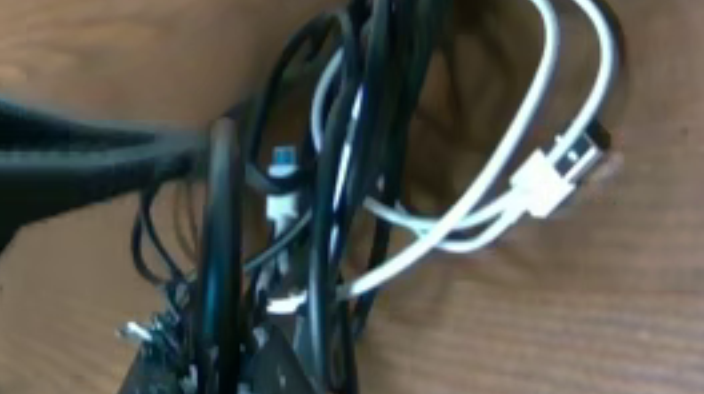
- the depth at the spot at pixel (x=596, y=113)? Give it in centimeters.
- 24.3 cm
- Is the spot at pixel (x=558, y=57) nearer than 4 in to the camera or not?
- No
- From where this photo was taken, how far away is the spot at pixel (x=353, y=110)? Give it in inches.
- 10.2 in
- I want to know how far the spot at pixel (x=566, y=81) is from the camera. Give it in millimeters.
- 250 mm
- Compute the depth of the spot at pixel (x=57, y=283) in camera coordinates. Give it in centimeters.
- 45.4 cm
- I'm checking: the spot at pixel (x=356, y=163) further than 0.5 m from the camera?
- No
